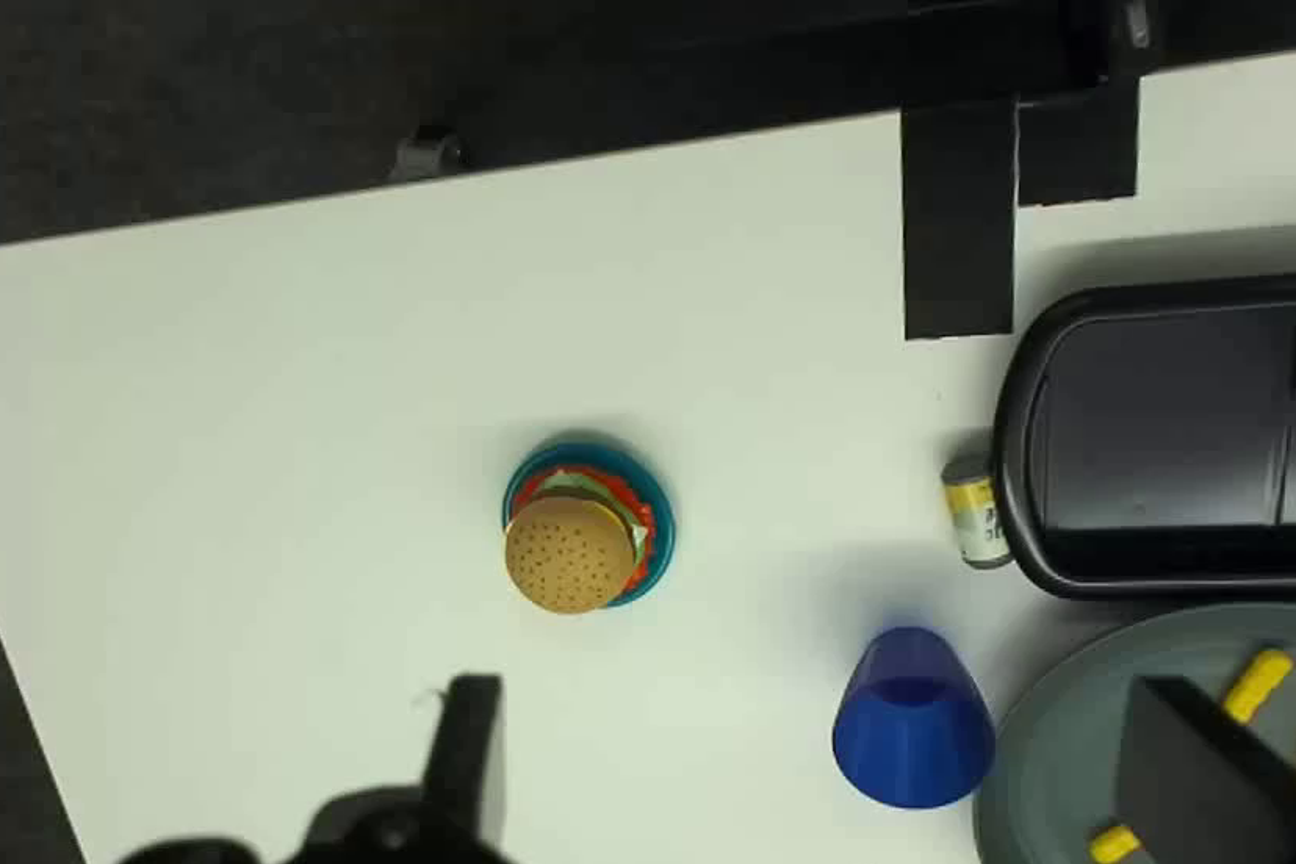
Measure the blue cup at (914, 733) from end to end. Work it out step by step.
Real span: about 8.4 cm
Opposite edges: (881, 800), (954, 653)
Span in the image = sqrt((954 - 881)^2 + (800 - 653)^2) = 164 px
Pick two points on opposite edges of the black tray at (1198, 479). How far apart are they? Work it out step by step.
Real span: about 15.2 cm
Opposite edges: (1288, 276), (1290, 594)
Span in the image = sqrt((1290 - 1288)^2 + (594 - 276)^2) = 318 px
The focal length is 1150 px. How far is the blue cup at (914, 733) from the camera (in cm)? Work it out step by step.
Distance from the camera = focal length * real span / span in the image = 1150 * 8.4 / 164 = 58.9 cm
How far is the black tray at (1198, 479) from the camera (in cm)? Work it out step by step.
Distance from the camera = focal length * real span / span in the image = 1150 * 15.2 / 318 = 55.0 cm
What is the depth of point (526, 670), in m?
0.71
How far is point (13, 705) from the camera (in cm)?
199.0
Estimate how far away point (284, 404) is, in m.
0.67
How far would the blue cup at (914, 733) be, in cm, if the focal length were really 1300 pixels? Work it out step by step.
Distance from the camera = focal length * real span / span in the image = 1300 * 8.4 / 164 = 66.6 cm
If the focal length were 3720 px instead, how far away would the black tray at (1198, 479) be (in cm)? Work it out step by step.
Distance from the camera = focal length * real span / span in the image = 3720 * 15.2 / 318 = 177.8 cm
